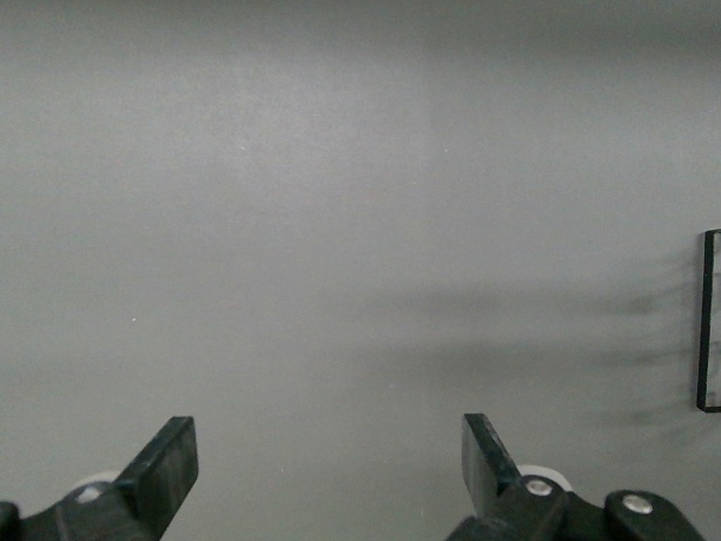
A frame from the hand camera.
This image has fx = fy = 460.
Q: What distance is the surface at 476,318 from the camera at in metres? Format: JSON
A: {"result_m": 0.548}
Q: What depth would a depth sensor at the camera report for the surface at 176,265 in metres? Format: JSON
A: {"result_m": 0.544}
Q: Say the depth of the surface at 354,431. Measure in metres. Format: JSON
A: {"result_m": 0.574}
Q: Please give distance of the surface at 601,209 from the surface at 649,40. Measure in metres. Format: JSON
A: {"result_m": 0.186}
Q: The surface at 649,40 closer than 0.68 m to the lens? Format: JSON
A: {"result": true}
